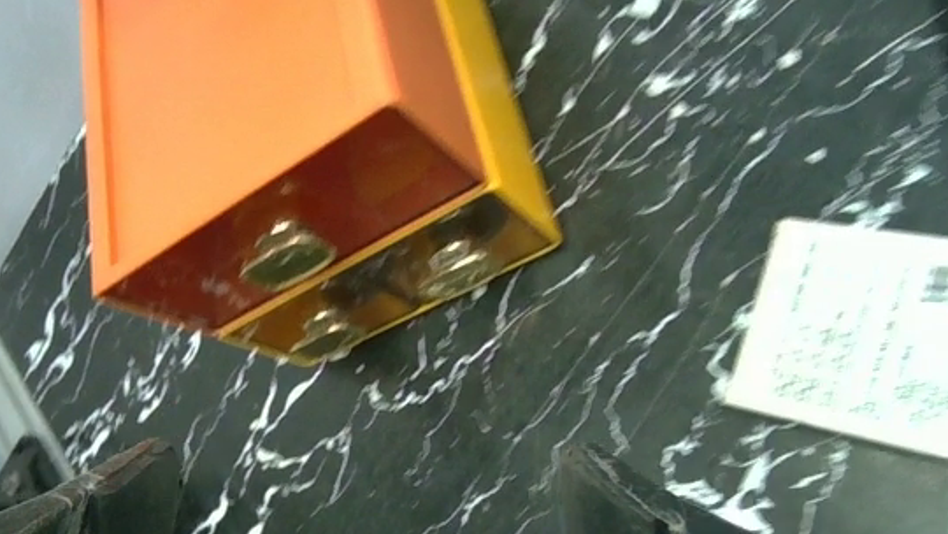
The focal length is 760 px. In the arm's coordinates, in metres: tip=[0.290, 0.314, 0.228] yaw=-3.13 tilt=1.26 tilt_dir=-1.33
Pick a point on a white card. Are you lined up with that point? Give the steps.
White card: at (882, 341)
Spot straight below the gripper: (678, 532)
Offset right in the image ≈ 0.086 m
Offset up in the image ≈ 0.061 m
Image right, in the arm's axes = (cos(yaw), sin(yaw)) = (cos(-3.13), sin(-3.13)) = (-1.000, -0.012)
Image up, in the arm's axes = (-sin(yaw), cos(yaw)) = (0.012, -1.000)
Move = offset right × image right + offset up × image up = 0.086 × (-1.000, -0.012) + 0.061 × (0.012, -1.000) = (-0.085, -0.062) m
New position = tip + move = (0.290, 0.314) + (-0.085, -0.062) = (0.205, 0.252) m
Length of the move = √((-0.085)² + (-0.062)²) = 0.105 m
Lined up (within 0.02 m)? 0.105 ≥ 0.02, so no
